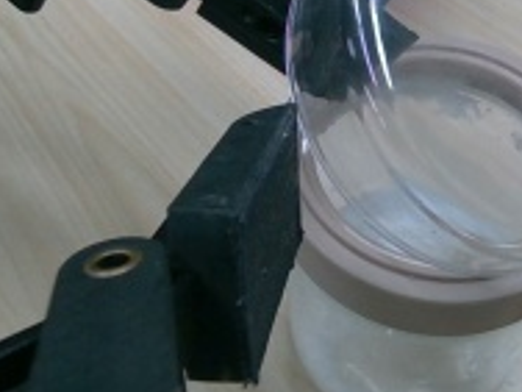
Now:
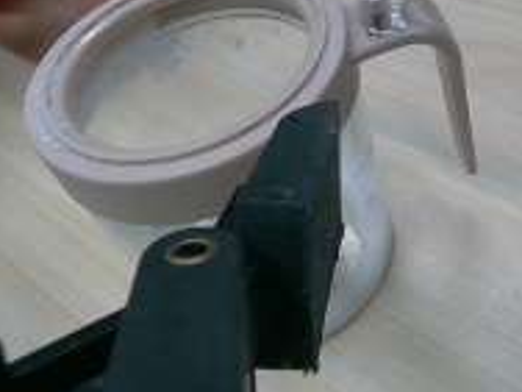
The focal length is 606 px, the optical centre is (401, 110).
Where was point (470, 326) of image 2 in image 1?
out of view
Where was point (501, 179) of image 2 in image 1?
out of view
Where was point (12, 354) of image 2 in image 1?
hidden
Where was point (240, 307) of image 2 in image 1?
on the gripper
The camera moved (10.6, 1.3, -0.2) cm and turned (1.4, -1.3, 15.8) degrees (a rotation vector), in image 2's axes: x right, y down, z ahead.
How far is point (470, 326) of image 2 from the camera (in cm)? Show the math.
Same point in image 1: out of view, so can't triangulate
Depth by eye ≈ 18.7 cm
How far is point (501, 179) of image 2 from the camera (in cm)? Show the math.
Same point in image 1: out of view, so can't triangulate
Depth by eye ≈ 22.4 cm
